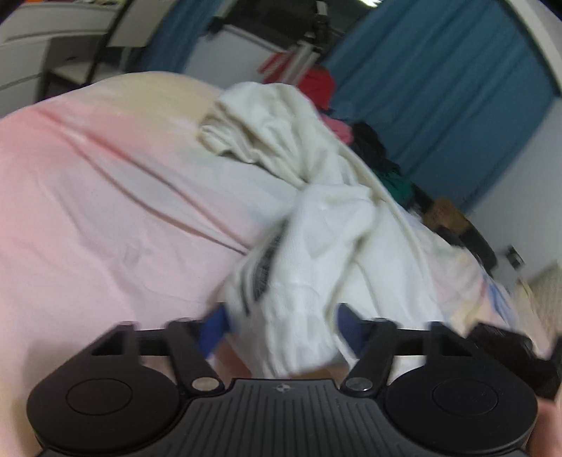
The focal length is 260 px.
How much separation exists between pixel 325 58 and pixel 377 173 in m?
0.791

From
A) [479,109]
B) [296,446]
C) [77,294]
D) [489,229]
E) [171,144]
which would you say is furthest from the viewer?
[489,229]

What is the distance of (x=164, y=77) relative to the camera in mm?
444

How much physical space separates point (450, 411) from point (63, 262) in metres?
0.206

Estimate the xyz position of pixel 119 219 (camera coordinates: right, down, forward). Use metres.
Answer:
(-0.131, -0.020, 0.180)

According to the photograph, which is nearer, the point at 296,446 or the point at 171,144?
the point at 296,446

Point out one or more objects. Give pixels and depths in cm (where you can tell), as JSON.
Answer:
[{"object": "pastel bedsheet", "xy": [88, 211], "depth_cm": 16.3}, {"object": "white knit sweater", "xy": [308, 218]}]

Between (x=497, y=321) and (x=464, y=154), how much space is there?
1485 millimetres

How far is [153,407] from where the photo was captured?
0.049 m

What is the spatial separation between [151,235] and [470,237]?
6.771 ft

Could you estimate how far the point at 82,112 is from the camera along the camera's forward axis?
0.748 feet

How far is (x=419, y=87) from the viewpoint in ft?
4.435

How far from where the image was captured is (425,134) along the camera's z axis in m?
1.555

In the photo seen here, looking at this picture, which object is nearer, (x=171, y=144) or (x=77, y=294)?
(x=77, y=294)

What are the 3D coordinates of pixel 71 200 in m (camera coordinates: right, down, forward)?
(-0.169, -0.035, 0.156)

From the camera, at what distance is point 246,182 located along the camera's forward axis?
0.337 metres

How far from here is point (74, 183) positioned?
166 mm

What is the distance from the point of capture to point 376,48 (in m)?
1.210
